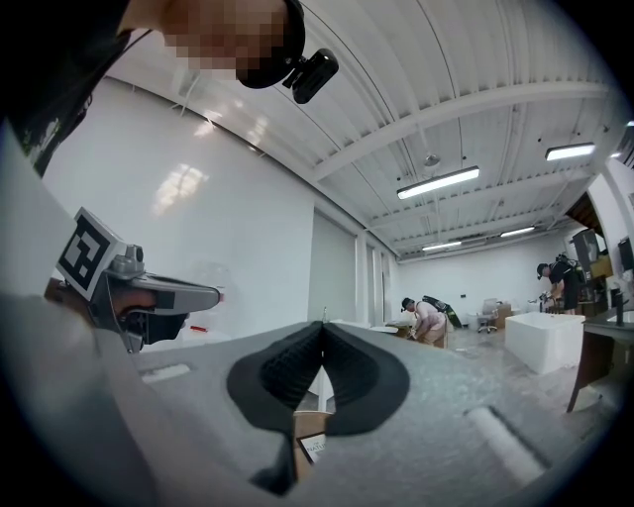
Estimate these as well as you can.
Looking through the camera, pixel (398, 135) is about 1.25 m away.
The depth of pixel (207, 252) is 1.06 m.
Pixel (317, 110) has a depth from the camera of 1.24 m.
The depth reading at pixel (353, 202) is 2.81 m.
